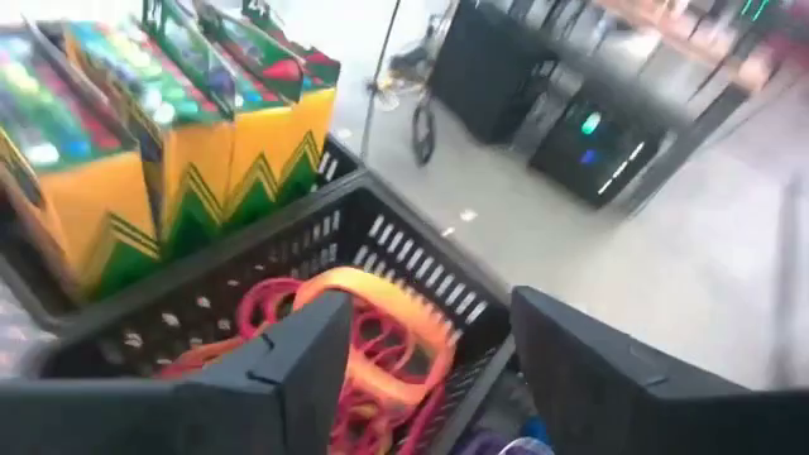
### To line the tool tip up with the Crayola crayon box near (x=71, y=171), do you move up or down in the image?
Up

### What is the depth gap between the gripper fingertips and the Crayola crayon box near (x=71, y=171), along the approach direction only?
Roughly 0.8 inches

### From the wrist camera, does the Crayola crayon box near (x=71, y=171) show up left or right of the gripper?
Left

